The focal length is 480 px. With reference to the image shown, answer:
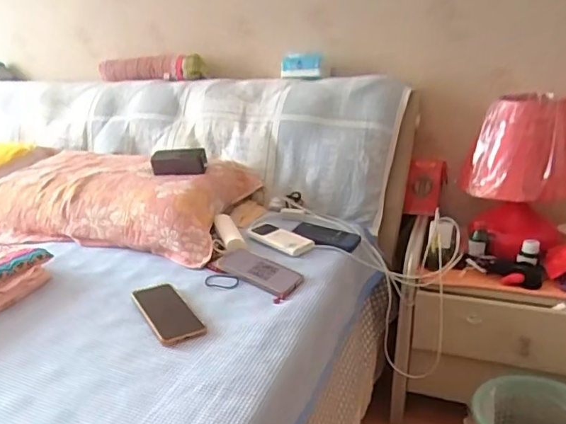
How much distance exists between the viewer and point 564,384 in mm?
1016

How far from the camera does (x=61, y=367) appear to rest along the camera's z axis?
26.11 inches

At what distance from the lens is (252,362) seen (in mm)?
690

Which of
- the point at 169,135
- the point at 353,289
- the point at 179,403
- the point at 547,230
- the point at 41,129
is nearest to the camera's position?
the point at 179,403

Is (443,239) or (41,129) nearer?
(443,239)

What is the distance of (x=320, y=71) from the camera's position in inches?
51.10

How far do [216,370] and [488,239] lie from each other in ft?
2.581

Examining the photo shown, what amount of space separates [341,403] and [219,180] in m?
0.592

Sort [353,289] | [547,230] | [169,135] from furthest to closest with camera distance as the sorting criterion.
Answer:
1. [169,135]
2. [547,230]
3. [353,289]

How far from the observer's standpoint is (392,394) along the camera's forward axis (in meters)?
1.201

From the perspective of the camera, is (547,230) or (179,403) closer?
(179,403)

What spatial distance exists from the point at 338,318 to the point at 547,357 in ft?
1.506

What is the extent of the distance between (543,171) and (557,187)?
0.055 m

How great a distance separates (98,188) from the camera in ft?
3.630

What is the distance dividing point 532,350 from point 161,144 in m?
1.074

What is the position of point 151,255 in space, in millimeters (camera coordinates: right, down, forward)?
(-284, 93, 997)

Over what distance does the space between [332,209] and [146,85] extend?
0.739 m

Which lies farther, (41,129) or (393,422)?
(41,129)

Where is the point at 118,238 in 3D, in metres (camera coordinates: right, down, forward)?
(-0.365, 0.058, 1.023)

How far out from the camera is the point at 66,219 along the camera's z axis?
1.064m

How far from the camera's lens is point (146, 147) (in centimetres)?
143.4

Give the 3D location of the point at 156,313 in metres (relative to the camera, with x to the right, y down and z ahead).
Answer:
(-0.216, 0.172, 0.782)

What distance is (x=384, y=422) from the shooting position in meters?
1.192
